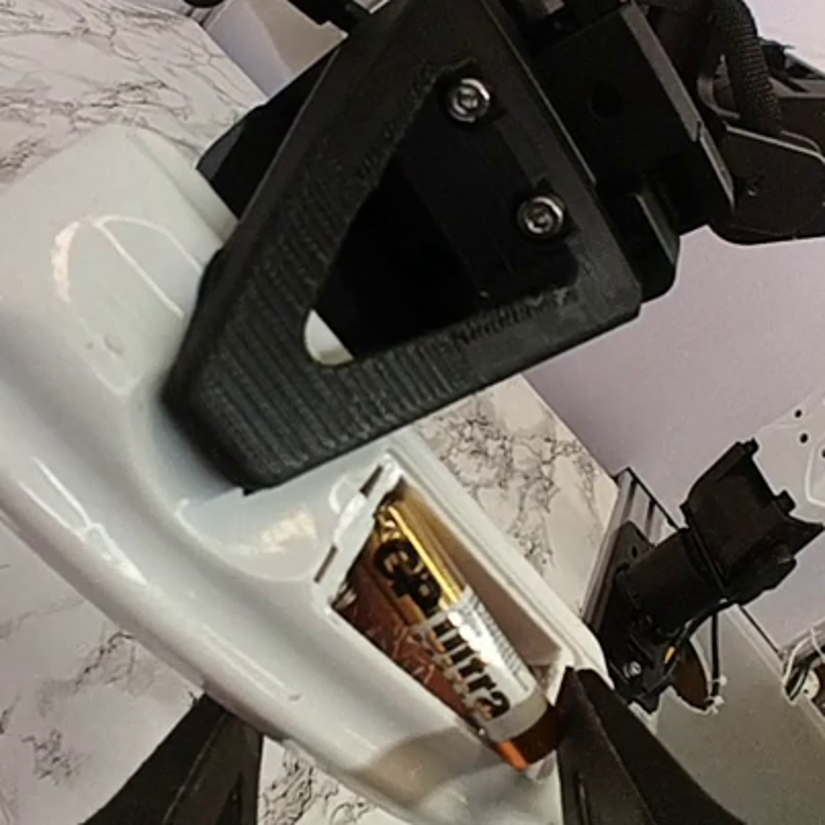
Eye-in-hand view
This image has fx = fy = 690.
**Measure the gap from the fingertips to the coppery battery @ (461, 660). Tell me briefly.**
14 mm, roughly.

